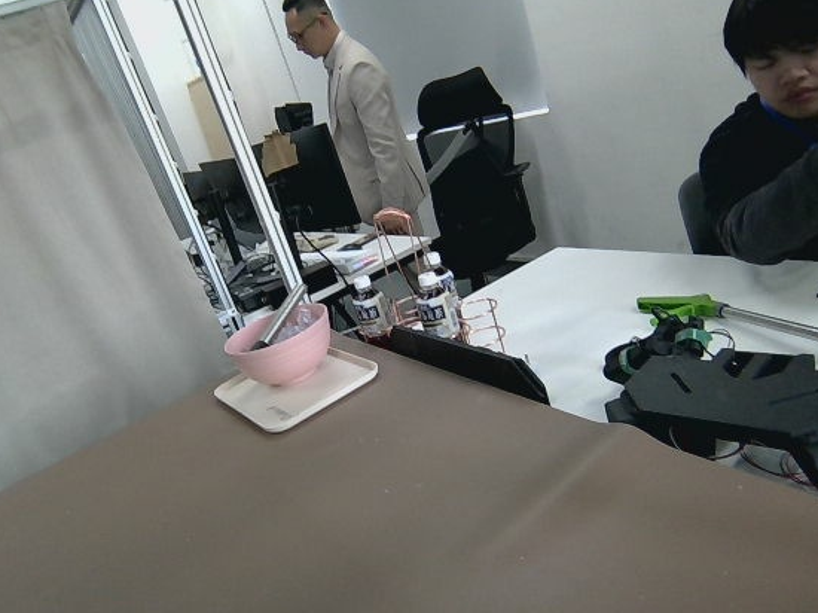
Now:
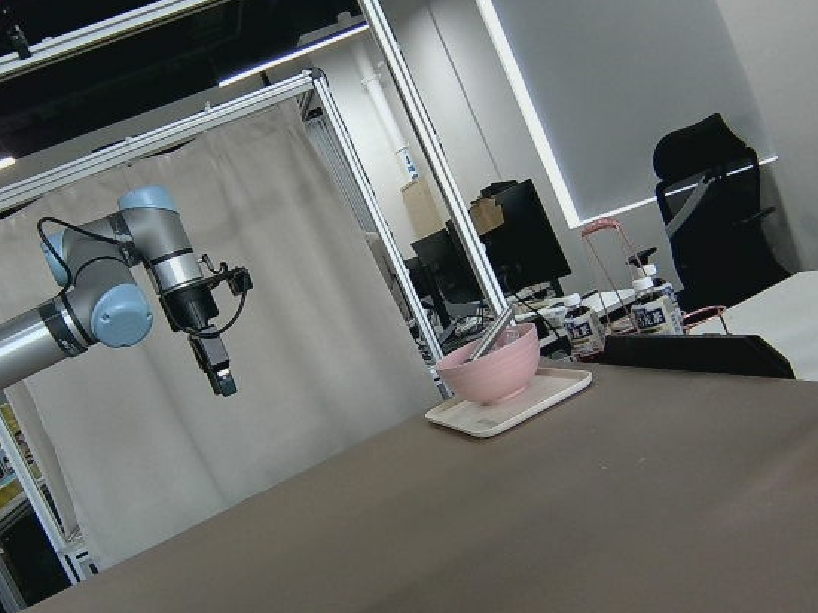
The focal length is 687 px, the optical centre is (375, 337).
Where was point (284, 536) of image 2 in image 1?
[63, 544]
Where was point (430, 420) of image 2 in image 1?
[219, 399]
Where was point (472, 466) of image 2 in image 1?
[263, 469]
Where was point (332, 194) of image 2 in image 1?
[110, 121]
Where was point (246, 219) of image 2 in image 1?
[4, 143]
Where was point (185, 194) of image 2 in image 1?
out of view
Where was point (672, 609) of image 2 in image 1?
out of view
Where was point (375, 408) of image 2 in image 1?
[159, 357]
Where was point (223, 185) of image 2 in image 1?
out of view
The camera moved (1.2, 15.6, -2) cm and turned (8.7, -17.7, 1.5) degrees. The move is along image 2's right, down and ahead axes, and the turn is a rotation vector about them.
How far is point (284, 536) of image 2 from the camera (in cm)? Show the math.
Same point in image 1: (63, 544)
Lens distortion: small
Corrected for the turn = (63, 544) rotated by (-8.7, 17.7, -1.5) degrees = (290, 646)
Parallax in y = 646 - 536 = 110 px
Pixels from centre = 646 - 337 = 309 px
Depth = (focal length · move down - pixels from centre · move ahead) / parallax = (687 · 15.6 - 309 · (-2)) / 110 = (10717.2 - (-618)) / 110 = 11335.2 / 110 = 103.0 cm
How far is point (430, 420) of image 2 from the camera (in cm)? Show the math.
Same point in image 1: (219, 399)
Lens distortion: small
Corrected for the turn = (219, 399) rotated by (-8.7, 17.7, -1.5) degrees = (436, 506)
Parallax in y = 506 - 420 = 86 px
Pixels from centre = 506 - 337 = 169 px
Depth = (focal length · move down - pixels from centre · move ahead) / parallax = (687 · 15.6 - 169 · (-2)) / 86 = (10717.2 - (-338)) / 86 = 11055.2 / 86 = 128.5 cm
